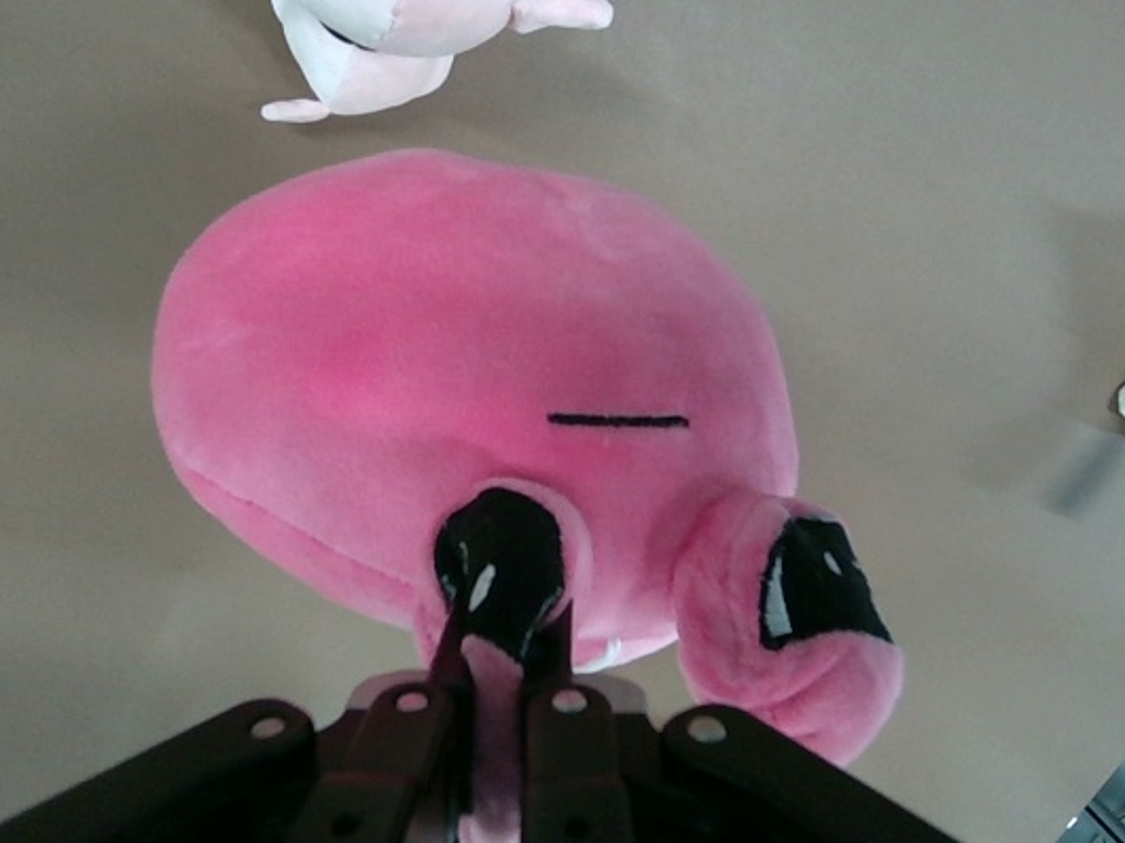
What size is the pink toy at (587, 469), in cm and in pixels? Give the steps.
Actual size ≈ 18.3 cm
Edges: (225, 216), (900, 689)
Size in pixels = sqrt((900 - 225)^2 + (689 - 216)^2) = 824 px
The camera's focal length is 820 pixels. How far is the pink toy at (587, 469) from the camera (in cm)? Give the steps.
Depth = focal length * actual size / size in pixels = 820 * 18.3 / 824 = 18.2 cm
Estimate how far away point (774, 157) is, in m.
0.531
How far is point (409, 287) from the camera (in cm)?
18.9
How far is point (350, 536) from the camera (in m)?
0.182
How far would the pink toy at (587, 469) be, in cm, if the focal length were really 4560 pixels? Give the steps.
Depth = focal length * actual size / size in pixels = 4560 * 18.3 / 824 = 101.3 cm
